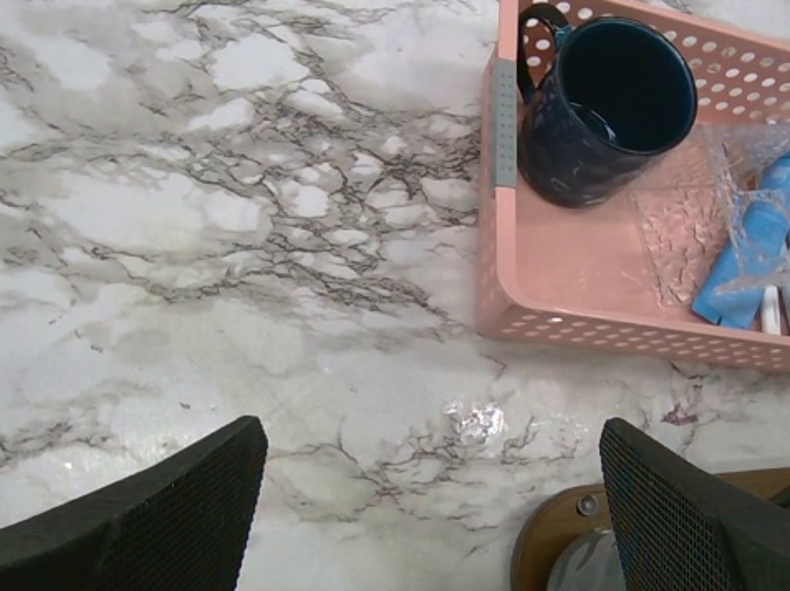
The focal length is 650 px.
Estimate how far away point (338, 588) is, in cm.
34.3
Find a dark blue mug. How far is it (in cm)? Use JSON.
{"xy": [615, 101], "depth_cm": 43.5}
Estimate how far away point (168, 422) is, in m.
0.340
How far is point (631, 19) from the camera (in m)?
0.402
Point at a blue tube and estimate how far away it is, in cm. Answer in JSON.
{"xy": [732, 310], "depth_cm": 44.1}
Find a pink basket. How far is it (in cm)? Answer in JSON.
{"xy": [567, 277], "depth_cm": 42.6}
